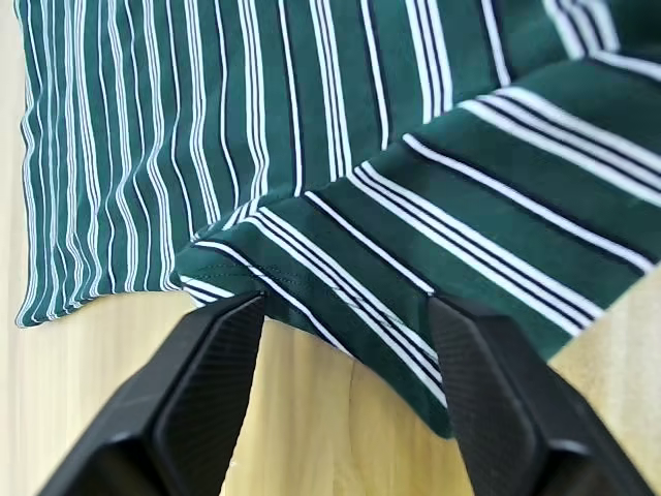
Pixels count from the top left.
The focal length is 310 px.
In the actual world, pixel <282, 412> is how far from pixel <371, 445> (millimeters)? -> 41
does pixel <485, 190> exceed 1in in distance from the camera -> yes
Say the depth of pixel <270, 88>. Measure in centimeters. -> 13.6
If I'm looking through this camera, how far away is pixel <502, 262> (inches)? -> 3.6
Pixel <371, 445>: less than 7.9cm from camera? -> no
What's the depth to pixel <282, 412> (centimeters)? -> 13.6
